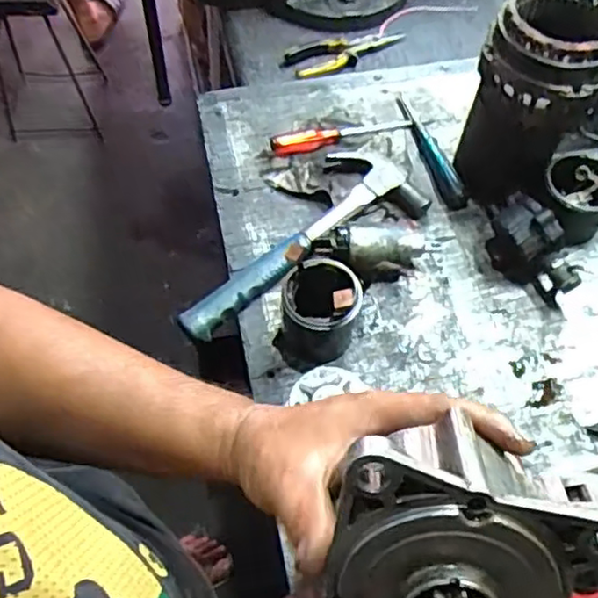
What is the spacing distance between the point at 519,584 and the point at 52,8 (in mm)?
1552

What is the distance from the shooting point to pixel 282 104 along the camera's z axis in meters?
0.892

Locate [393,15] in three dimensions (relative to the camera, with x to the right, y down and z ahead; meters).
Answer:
(0.147, -0.439, 1.016)

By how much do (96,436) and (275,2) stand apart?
2.596ft

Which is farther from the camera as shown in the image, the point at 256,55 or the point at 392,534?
the point at 256,55

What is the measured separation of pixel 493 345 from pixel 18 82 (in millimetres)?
1677

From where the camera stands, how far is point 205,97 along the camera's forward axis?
890 mm

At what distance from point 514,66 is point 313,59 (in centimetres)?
38.3

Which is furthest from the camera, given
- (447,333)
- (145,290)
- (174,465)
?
(145,290)

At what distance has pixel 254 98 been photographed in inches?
35.39

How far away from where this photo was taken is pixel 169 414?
0.399 metres

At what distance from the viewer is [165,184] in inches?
74.00

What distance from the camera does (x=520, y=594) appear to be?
291 mm

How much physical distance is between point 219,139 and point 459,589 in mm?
691

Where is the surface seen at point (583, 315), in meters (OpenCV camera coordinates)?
(0.324, 0.019, 0.745)

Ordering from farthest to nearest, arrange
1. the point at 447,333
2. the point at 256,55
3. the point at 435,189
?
the point at 256,55, the point at 435,189, the point at 447,333

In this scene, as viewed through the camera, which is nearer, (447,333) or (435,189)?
(447,333)

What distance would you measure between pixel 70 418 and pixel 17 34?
1810mm

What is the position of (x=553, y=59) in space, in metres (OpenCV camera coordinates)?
(0.247, -0.232, 0.634)

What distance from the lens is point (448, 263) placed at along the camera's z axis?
0.776 meters

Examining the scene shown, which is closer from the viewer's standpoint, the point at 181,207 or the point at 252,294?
the point at 252,294

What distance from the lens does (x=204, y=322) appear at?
70.3cm

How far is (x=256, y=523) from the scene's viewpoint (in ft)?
4.594
